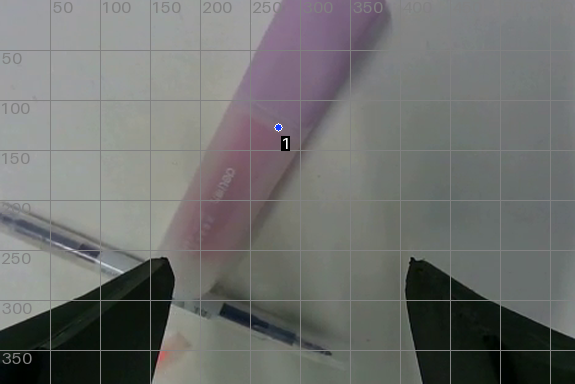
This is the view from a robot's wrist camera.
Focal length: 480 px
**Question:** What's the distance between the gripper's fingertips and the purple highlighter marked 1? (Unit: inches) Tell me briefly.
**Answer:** From the fingertips, the distance to the purple highlighter marked 1 comes to 1.8 inches.

